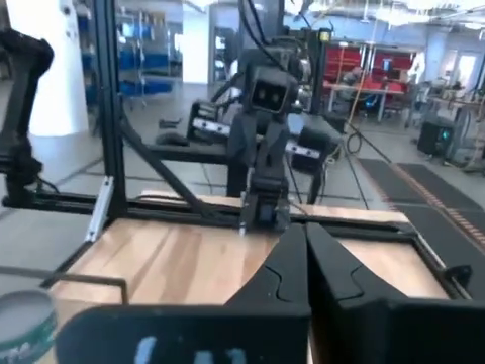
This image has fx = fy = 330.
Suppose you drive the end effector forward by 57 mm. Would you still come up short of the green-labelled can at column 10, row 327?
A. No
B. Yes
B
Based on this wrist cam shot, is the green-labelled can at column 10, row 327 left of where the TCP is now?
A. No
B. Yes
B
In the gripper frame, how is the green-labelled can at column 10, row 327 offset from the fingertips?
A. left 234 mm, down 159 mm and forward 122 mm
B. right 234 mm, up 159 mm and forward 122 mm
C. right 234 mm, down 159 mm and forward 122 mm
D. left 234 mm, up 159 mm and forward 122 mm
A
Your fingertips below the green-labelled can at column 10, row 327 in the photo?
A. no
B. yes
A
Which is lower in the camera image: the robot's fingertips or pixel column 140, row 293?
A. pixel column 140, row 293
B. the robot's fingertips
A
